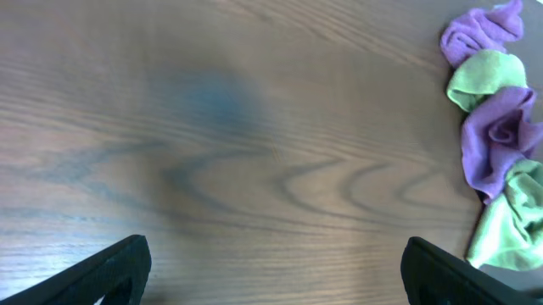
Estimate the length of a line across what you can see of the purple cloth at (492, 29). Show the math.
Actual size ≈ 15.9 cm
Edges: (440, 46), (521, 20)
Size in the image = sqrt((521 - 440)^2 + (46 - 20)^2) = 85 px
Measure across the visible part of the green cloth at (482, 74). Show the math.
Actual size ≈ 7.2 cm
Edges: (474, 55), (491, 94)
Size in the image = sqrt((491 - 474)^2 + (94 - 55)^2) = 43 px
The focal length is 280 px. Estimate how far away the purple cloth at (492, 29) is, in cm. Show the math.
Distance = focal length * actual size / size in the image = 280 * 15.9 / 85 = 52.4 cm
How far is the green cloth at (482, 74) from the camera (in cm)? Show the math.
Distance = focal length * actual size / size in the image = 280 * 7.2 / 43 = 46.9 cm
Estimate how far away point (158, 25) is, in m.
0.302
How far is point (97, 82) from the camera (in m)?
0.265
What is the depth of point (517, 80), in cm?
46.8
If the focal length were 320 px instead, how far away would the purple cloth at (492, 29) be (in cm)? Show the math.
Distance = focal length * actual size / size in the image = 320 * 15.9 / 85 = 59.9 cm
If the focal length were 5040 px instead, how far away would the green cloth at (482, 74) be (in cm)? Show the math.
Distance = focal length * actual size / size in the image = 5040 * 7.2 / 43 = 843.9 cm
